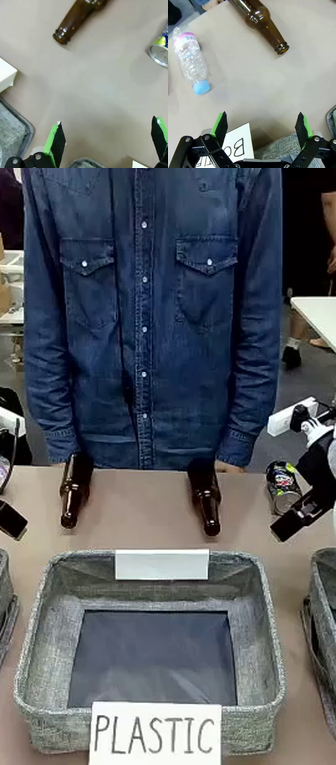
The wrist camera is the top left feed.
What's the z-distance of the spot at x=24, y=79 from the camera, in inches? 10.0 in
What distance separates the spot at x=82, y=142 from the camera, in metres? 0.245 m
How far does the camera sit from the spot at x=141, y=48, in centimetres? 26.3 cm
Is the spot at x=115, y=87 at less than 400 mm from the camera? yes
